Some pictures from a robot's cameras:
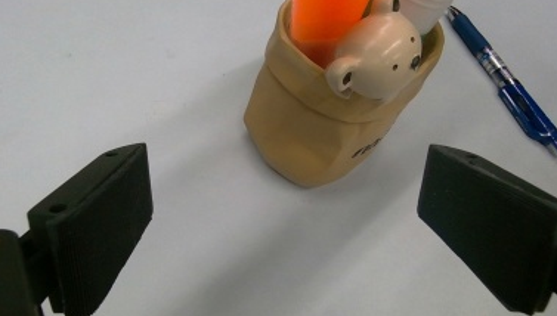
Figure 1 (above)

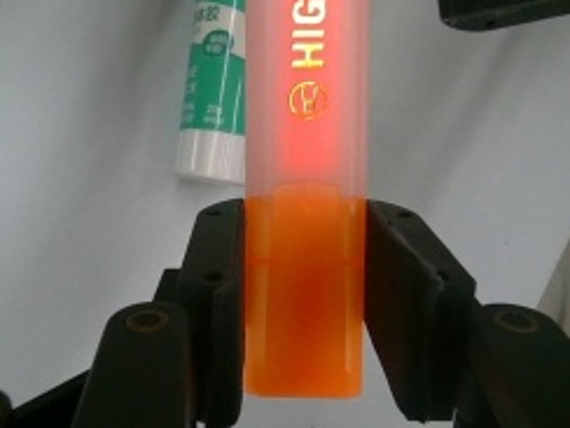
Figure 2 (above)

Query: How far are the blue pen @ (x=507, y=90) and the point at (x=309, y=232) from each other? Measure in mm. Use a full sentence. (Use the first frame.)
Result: Taking depth into account, the blue pen @ (x=507, y=90) and the point at (x=309, y=232) are 191mm apart.
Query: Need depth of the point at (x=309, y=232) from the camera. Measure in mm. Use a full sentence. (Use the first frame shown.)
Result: The point at (x=309, y=232) sits 170mm from the camera.
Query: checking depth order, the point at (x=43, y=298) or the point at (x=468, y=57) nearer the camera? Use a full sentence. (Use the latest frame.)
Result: Weighing the point at (x=43, y=298) against the point at (x=468, y=57) for camera distance, the nearer is the point at (x=43, y=298).
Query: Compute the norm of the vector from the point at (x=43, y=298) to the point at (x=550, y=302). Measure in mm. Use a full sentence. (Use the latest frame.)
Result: The point at (x=43, y=298) and the point at (x=550, y=302) sit about 215mm from each other.
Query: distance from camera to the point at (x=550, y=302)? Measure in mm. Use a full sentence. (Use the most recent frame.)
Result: From the lens, the point at (x=550, y=302) is about 235mm away.
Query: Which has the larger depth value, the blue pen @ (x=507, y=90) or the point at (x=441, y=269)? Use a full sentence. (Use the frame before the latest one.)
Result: Of the blue pen @ (x=507, y=90) and the point at (x=441, y=269), the one sitting further away is the blue pen @ (x=507, y=90).
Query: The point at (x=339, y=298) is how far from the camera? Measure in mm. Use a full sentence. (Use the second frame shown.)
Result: The image puts the point at (x=339, y=298) at a depth of 99mm.
